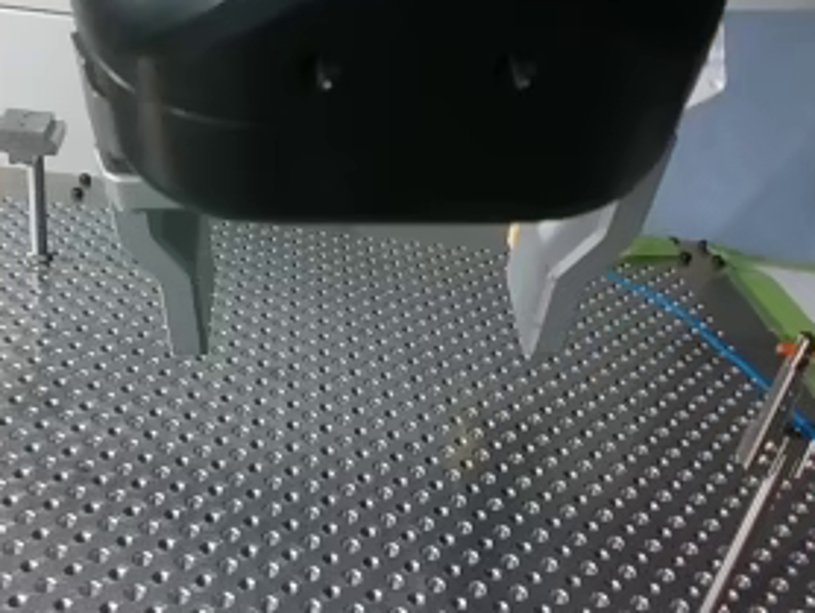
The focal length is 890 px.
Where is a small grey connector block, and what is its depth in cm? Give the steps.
Pixel: (24, 136)
Endpoints: (21, 163), (26, 114)
Apparent size = sqrt((26 - 21)^2 + (163 - 114)^2) = 49 px
Actual size: about 3.3 cm
Distance = focal length * actual size / apparent size = 890 * 3.3 / 49 = 59.9 cm
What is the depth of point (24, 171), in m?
0.785
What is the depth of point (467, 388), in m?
0.574
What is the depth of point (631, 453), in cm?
53.5
